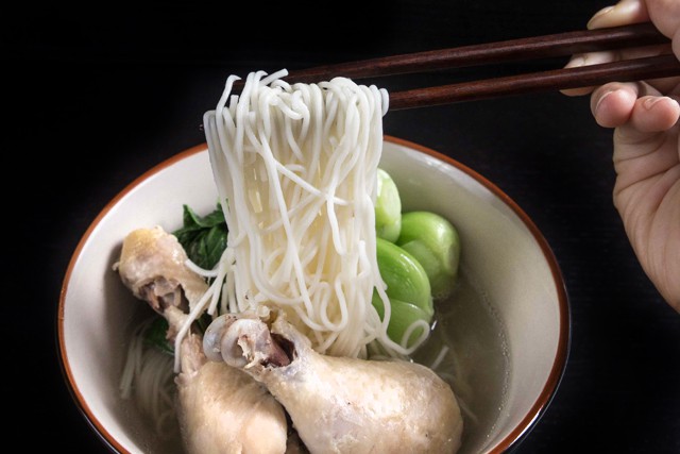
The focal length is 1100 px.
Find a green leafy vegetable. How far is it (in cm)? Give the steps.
Pixel: (203, 236)
Opposite edges: (187, 205), (207, 268)
Size in pixels = sqrt((207 - 187)^2 + (268 - 205)^2) = 66 px
Actual size: about 2.7 cm
Depth = focal length * actual size / size in pixels = 1100 * 2.7 / 66 = 45.0 cm
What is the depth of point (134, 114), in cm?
56.3
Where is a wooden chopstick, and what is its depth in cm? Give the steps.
Pixel: (490, 54)
Opposite edges: (286, 77), (662, 35)
Size in pixels = sqrt((662 - 286)^2 + (77 - 35)^2) = 378 px
Actual size: about 13.3 cm
Depth = focal length * actual size / size in pixels = 1100 * 13.3 / 378 = 38.7 cm
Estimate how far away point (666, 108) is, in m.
0.378
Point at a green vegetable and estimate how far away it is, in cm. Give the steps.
Pixel: (432, 248)
Opposite edges: (415, 212), (452, 290)
Size in pixels = sqrt((452 - 415)^2 + (290 - 212)^2) = 86 px
Actual size: about 3.5 cm
Depth = focal length * actual size / size in pixels = 1100 * 3.5 / 86 = 44.8 cm
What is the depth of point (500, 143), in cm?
54.9
